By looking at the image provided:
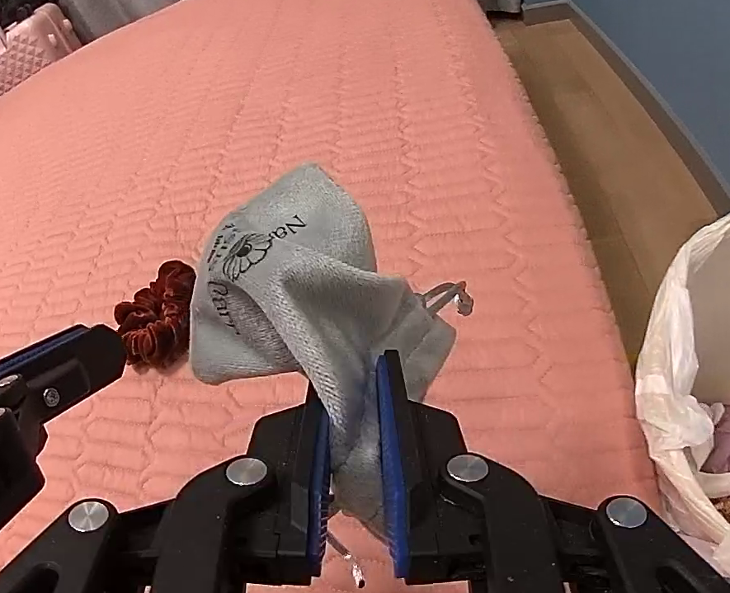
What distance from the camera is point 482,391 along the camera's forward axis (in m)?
0.28

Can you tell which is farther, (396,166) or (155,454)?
(396,166)

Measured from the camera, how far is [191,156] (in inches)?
21.25

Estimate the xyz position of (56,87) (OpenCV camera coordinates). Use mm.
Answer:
(-773, -505, 1028)

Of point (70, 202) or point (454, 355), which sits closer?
point (454, 355)

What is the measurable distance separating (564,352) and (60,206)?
2.020ft

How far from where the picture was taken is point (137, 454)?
31.4cm

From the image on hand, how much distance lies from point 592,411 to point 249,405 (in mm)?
205

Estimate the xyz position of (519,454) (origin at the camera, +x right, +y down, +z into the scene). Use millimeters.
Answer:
(80, 83, 250)

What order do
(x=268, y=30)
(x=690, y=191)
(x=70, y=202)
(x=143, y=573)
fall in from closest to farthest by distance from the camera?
(x=143, y=573) → (x=70, y=202) → (x=268, y=30) → (x=690, y=191)

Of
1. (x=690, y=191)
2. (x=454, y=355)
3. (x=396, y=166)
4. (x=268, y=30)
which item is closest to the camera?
(x=454, y=355)

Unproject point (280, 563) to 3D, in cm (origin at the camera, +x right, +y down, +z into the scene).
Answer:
(-1.3, 4.2, 7.1)

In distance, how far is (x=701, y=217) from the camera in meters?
0.89

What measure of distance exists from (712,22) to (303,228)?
1.00 meters

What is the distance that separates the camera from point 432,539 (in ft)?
0.24

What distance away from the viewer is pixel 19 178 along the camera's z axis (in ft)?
2.34

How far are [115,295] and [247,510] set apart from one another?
40.6 centimetres

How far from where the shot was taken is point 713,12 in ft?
2.19

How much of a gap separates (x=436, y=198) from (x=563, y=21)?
1567mm

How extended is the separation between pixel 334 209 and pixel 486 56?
1.559ft

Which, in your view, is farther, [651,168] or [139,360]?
[651,168]

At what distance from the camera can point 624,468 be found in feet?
0.76

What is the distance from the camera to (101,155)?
0.64 meters
